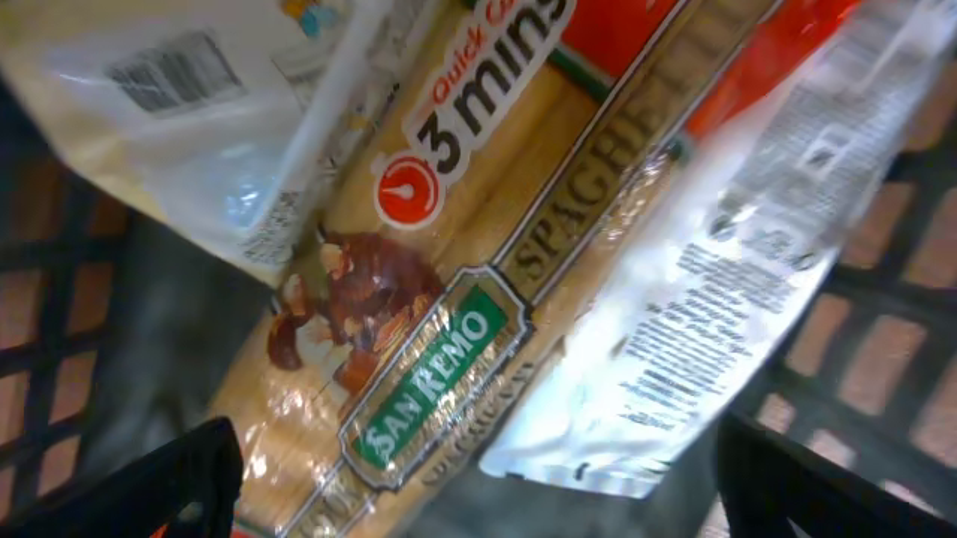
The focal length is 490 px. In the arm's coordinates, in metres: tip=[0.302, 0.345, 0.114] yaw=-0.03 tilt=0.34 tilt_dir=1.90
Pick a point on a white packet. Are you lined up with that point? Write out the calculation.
White packet: at (703, 299)
Spot straight below the gripper: (492, 376)
Offset right in the image ≈ 0.059 m
Offset up in the image ≈ 0.019 m
Image right, in the arm's axes = (cos(yaw), sin(yaw)) = (cos(-0.03), sin(-0.03)) = (1.000, -0.030)
Image up, in the arm's axes = (-sin(yaw), cos(yaw)) = (0.030, 1.000)
Move = offset right · image right + offset up · image up = 0.059 · (1.000, -0.030) + 0.019 · (0.030, 1.000) = (0.060, 0.017) m
Goal = tip + move = (0.302, 0.345) + (0.060, 0.017) = (0.362, 0.362) m
Distance to move = √(0.060² + 0.017²) = 0.062 m
Lined up (within 0.02 m)? 0.062 ≥ 0.02, so no
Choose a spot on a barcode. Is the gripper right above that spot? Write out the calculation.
Barcode: at (177, 76)
Spot straight below the gripper: (492, 376)
Offset right in the image ≈ -0.079 m
Offset up in the image ≈ 0.076 m
Image right, in the arm's axes = (cos(yaw), sin(yaw)) = (cos(-0.03), sin(-0.03)) = (1.000, -0.030)
Image up, in the arm's axes = (-sin(yaw), cos(yaw)) = (0.030, 1.000)
Move = offset right · image right + offset up · image up = -0.079 · (1.000, -0.030) + 0.076 · (0.030, 1.000) = (-0.077, 0.078) m
Goal = tip + move = (0.302, 0.345) + (-0.077, 0.078) = (0.225, 0.423) m
Distance to move = √((-0.077)² + 0.078²) = 0.110 m
Lined up (within 0.02 m)? 0.110 ≥ 0.02, so no
